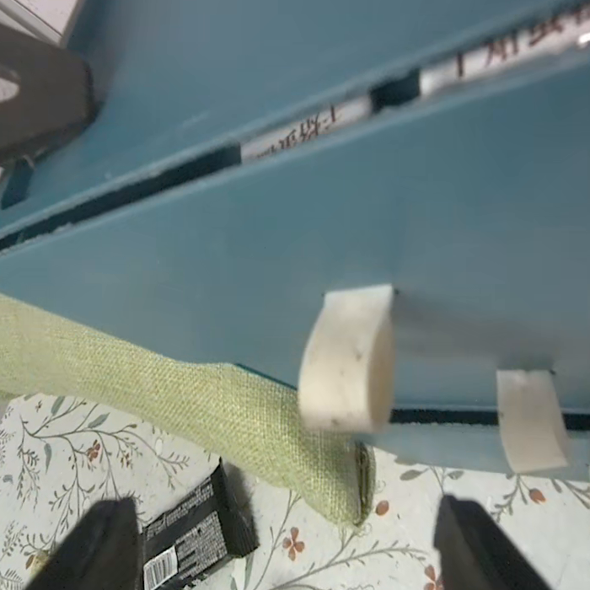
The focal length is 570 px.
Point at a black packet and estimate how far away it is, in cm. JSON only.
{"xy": [198, 533], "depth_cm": 33.3}
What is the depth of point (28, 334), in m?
0.37
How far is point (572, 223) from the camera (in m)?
0.08
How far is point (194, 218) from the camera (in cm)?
9.5
